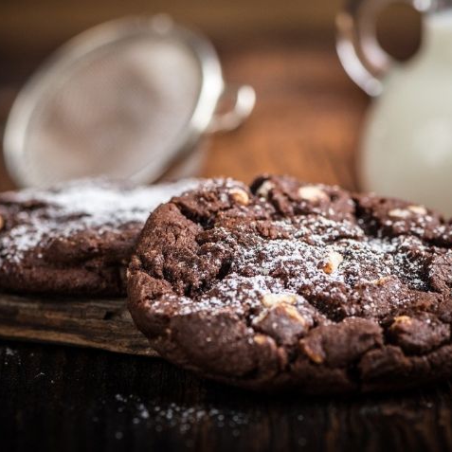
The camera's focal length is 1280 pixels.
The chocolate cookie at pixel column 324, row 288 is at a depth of 261 mm.
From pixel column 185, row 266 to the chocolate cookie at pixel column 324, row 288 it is 29 mm.
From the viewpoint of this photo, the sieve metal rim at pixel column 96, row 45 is 449 mm away.
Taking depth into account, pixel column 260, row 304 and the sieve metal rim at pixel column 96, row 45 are 216 mm apart.
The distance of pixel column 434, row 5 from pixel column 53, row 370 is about 150 mm.
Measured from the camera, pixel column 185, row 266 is 266 mm away.
